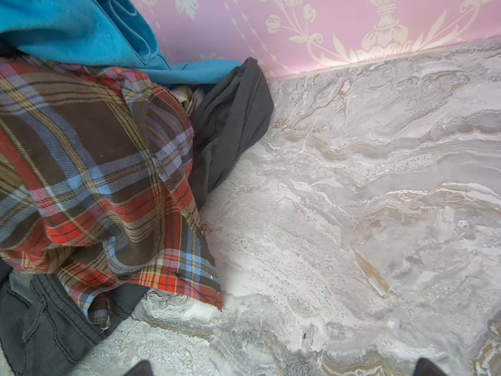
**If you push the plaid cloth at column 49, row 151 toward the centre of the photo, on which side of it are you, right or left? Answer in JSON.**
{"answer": "left"}

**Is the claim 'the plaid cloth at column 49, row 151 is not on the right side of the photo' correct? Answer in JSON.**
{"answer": "yes"}

